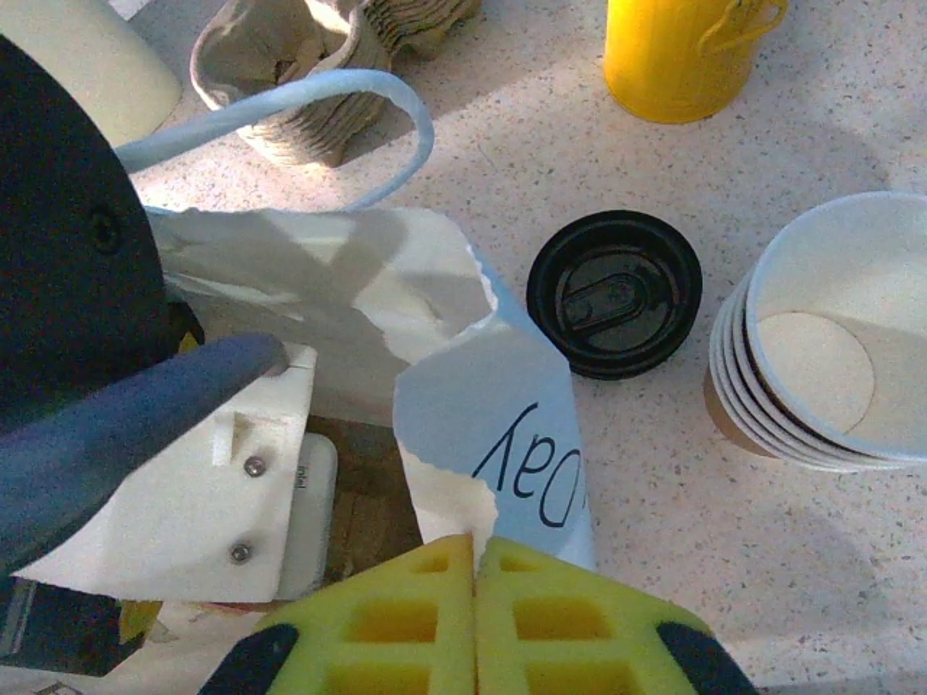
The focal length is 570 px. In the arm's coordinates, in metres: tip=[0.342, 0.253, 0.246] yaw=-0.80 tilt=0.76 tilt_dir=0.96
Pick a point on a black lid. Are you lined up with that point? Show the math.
Black lid: pixel (616, 278)
Where the gripper would land if lowered straight down: (550, 532)
Offset right in the image ≈ 0.045 m
Offset up in the image ≈ 0.135 m
Image right, in the arm's axes = (cos(yaw), sin(yaw)) = (cos(-0.80), sin(-0.80)) = (0.697, -0.717)
Image up, in the arm's axes = (-sin(yaw), cos(yaw)) = (0.717, 0.697)
Move = offset right * image right + offset up * image up = 0.045 * (0.697, -0.717) + 0.135 * (0.717, 0.697) = (0.128, 0.062) m
Target = tip + move = (0.342, 0.253) + (0.128, 0.062) = (0.470, 0.315) m
Distance to move = sqrt(0.128^2 + 0.062^2) = 0.142 m
Lined up (within 0.02 m)? 0.142 >= 0.02, so no
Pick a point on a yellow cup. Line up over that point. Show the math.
Yellow cup: pixel (677, 54)
Where the gripper would land if lowered straight down: (550, 532)
Offset right in the image ≈ 0.085 m
Offset up in the image ≈ 0.248 m
Image right, in the arm's axes = (cos(yaw), sin(yaw)) = (cos(-0.80), sin(-0.80)) = (0.697, -0.717)
Image up, in the arm's axes = (-sin(yaw), cos(yaw)) = (0.717, 0.697)
Move = offset right * image right + offset up * image up = 0.085 * (0.697, -0.717) + 0.248 * (0.717, 0.697) = (0.237, 0.112) m
Target = tip + move = (0.342, 0.253) + (0.237, 0.112) = (0.579, 0.365) m
Distance to move = sqrt(0.237^2 + 0.112^2) = 0.262 m
Lined up before the move (within 0.02 m)? 0.262 >= 0.02, so no
